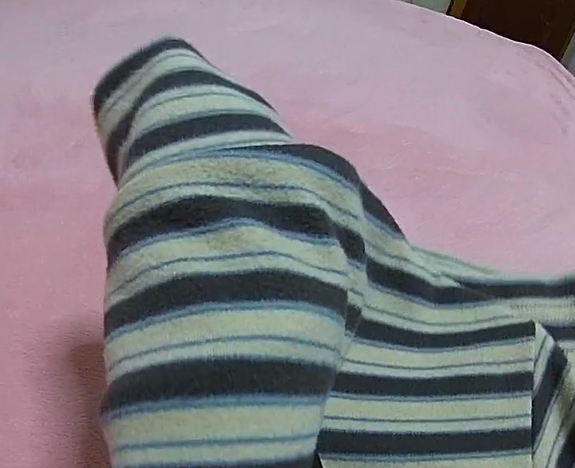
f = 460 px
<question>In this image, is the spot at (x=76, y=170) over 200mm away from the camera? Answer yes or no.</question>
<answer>yes</answer>
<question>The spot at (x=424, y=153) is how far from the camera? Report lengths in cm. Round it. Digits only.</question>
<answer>52</answer>
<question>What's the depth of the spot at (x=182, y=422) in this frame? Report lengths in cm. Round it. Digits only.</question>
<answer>7</answer>
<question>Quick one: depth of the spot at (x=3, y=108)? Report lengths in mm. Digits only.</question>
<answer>423</answer>
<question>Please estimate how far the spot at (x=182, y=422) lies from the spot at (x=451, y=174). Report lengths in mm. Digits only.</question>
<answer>486</answer>
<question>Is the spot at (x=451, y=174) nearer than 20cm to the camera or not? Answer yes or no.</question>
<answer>no</answer>
